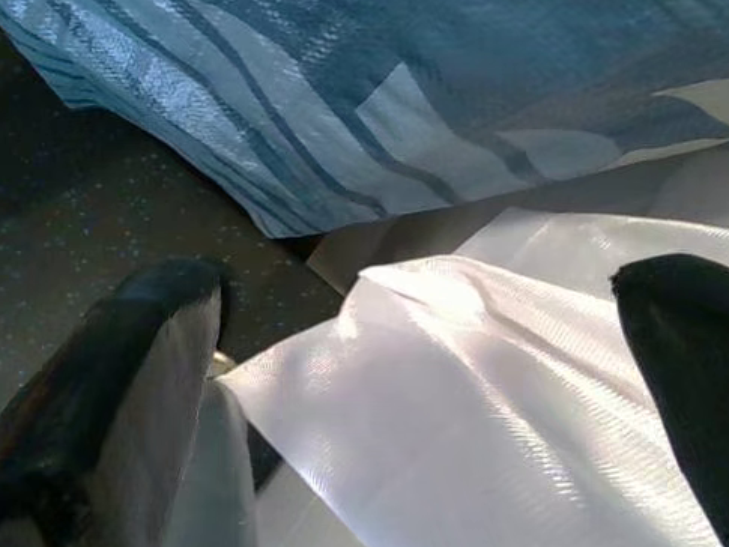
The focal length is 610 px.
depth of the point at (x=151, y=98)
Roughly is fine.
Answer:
12 in
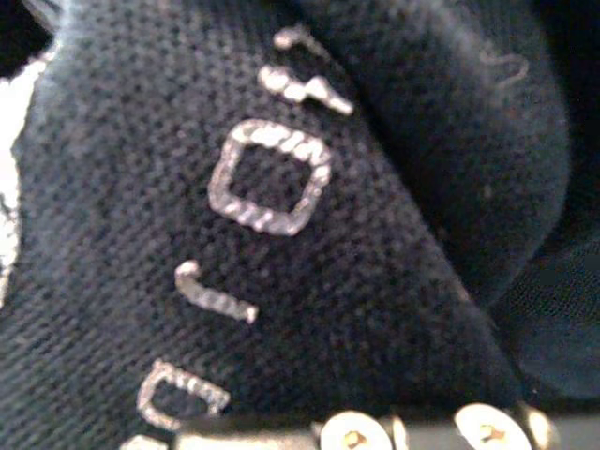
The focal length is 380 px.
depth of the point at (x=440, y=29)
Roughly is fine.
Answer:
2 in
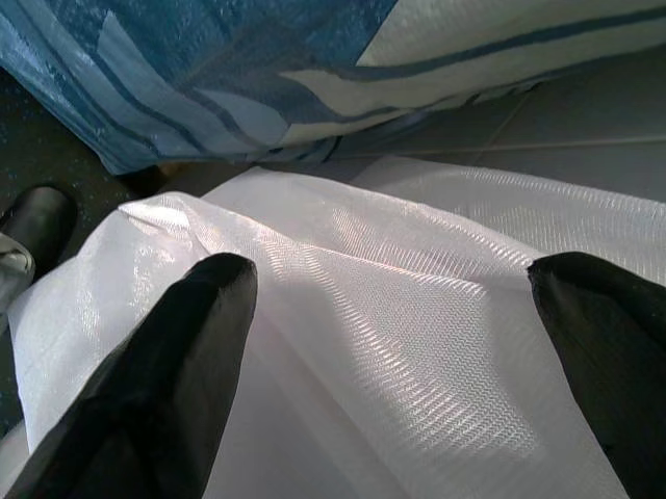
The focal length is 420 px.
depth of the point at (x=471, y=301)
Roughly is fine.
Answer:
5 in
